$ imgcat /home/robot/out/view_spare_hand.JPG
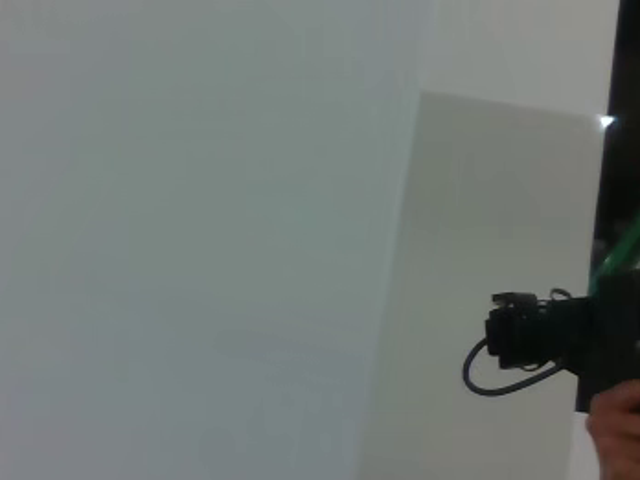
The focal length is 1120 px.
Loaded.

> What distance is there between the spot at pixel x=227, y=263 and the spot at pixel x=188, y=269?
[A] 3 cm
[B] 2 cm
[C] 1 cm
A
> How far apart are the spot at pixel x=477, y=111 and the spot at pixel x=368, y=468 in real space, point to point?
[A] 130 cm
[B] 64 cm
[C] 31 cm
B
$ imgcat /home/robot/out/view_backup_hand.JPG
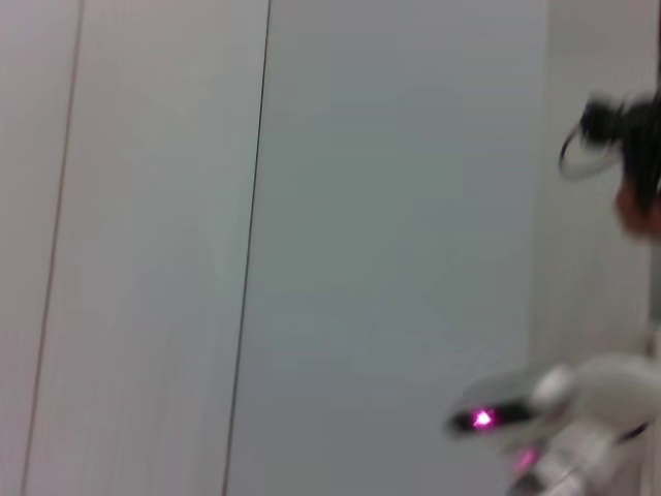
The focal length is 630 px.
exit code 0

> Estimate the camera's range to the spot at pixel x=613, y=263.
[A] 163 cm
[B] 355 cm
A
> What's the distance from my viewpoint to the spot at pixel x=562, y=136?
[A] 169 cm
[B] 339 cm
A
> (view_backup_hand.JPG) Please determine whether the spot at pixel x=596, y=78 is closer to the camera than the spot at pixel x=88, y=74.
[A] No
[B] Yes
A
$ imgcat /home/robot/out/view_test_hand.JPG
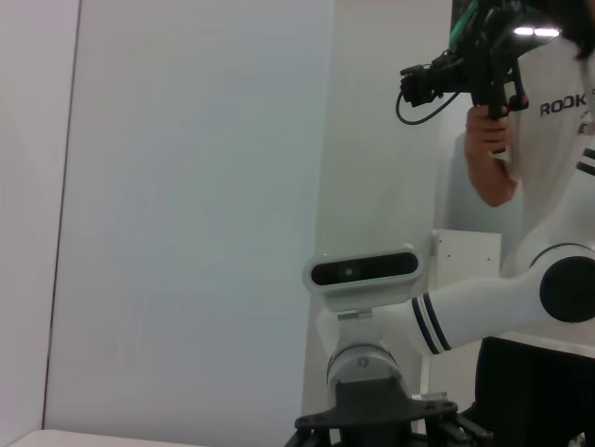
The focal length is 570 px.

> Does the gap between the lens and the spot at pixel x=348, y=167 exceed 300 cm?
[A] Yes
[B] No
B
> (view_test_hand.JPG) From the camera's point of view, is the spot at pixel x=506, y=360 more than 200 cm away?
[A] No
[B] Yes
A
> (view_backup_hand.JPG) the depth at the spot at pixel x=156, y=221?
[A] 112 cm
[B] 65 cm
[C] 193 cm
B
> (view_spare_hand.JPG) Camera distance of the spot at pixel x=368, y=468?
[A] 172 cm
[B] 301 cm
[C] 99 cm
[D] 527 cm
A
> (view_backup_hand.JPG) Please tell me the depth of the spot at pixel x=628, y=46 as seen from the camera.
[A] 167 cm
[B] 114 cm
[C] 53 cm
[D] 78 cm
A
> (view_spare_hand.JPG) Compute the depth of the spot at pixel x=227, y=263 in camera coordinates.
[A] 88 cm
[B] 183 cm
A
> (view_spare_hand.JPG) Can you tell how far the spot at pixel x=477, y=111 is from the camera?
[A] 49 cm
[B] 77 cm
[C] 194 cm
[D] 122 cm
C
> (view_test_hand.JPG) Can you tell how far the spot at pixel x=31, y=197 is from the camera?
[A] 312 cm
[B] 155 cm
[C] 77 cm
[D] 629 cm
C
